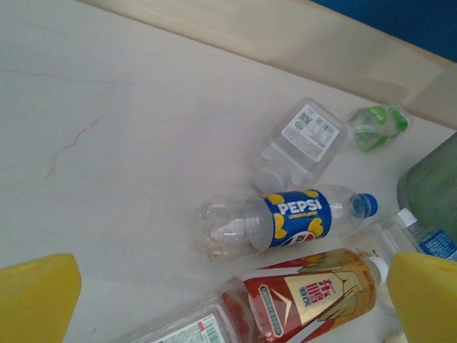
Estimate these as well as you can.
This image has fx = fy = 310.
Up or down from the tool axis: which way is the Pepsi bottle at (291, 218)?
down

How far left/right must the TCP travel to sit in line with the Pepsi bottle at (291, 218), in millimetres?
60 mm right

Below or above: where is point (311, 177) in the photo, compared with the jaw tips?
above

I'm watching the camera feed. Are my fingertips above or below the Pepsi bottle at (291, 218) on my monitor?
below

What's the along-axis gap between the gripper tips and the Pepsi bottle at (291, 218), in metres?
0.182 m

